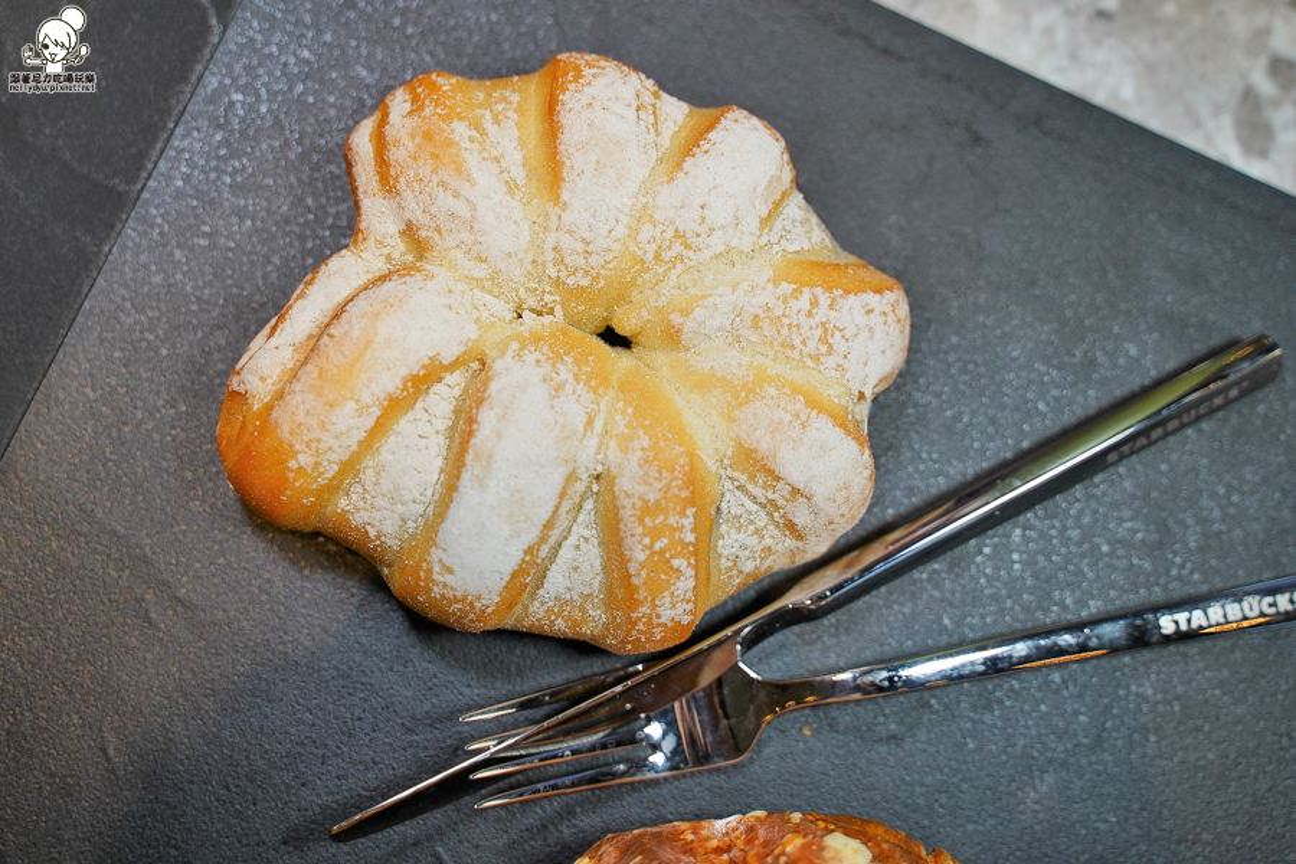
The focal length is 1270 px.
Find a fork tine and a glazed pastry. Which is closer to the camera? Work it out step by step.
Fork tine: at (559, 693), depth ≈ 26.6 cm
Glazed pastry: at (569, 360), depth ≈ 22.9 cm
Comparison: 22.9 < 26.6
Closer to the camera: glazed pastry
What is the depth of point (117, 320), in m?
0.27
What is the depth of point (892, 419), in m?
0.28
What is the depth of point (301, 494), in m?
0.23
